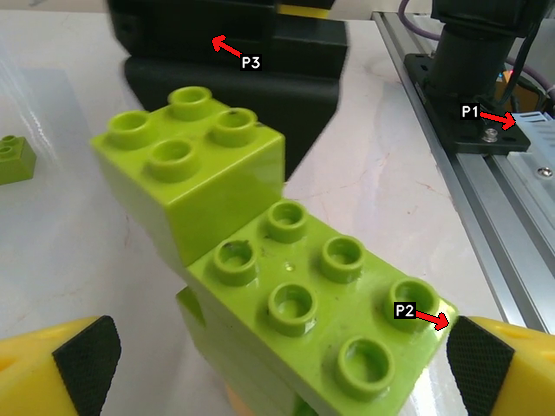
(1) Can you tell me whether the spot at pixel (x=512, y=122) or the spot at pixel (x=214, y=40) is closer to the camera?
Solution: spot at pixel (x=214, y=40)
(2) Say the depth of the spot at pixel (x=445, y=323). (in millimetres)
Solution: 65
